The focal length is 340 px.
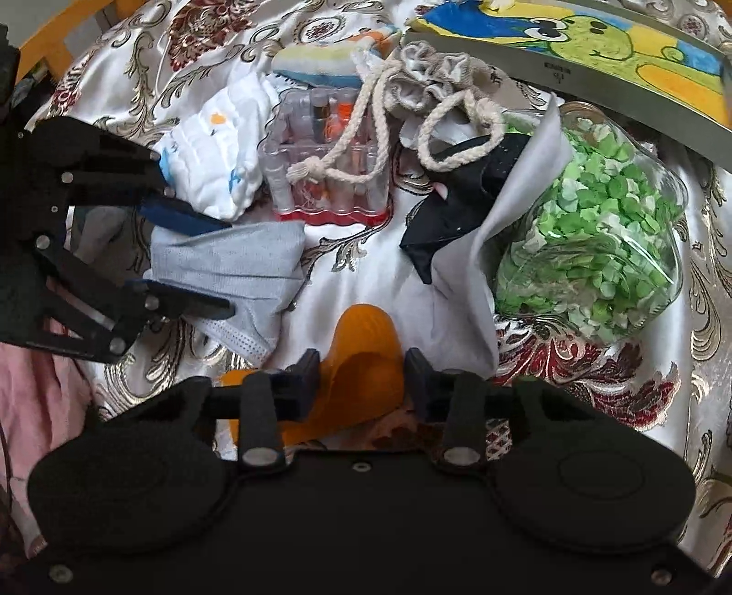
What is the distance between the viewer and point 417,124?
0.210m

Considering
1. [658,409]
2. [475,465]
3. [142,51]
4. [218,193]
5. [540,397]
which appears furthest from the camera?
[142,51]

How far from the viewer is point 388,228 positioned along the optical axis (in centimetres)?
20.6

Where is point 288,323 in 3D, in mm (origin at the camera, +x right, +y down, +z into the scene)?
(-47, 16, 187)

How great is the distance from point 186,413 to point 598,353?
0.635 ft

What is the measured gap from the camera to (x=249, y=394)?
3.29 inches

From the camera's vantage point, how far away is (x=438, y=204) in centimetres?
19.1

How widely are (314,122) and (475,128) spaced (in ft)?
0.327

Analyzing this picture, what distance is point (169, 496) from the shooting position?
42 mm

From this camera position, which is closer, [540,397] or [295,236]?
[540,397]

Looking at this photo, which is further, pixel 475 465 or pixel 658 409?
pixel 658 409

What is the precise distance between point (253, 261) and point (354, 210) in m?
0.067

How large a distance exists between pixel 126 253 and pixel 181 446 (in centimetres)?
23.5

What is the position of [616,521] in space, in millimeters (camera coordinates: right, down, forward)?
(38, 36, 35)

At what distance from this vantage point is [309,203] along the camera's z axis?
0.201 meters

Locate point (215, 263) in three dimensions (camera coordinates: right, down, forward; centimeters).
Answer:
(-9.2, -1.8, 18.5)

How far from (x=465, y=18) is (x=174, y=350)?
0.403 m

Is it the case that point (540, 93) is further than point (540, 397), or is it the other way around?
point (540, 93)

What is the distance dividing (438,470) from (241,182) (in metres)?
0.205

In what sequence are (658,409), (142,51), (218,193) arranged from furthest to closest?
(142,51), (218,193), (658,409)

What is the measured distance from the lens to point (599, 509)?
0.038m

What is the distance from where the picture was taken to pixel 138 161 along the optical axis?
6.36 inches

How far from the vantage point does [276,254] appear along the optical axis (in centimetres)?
18.8
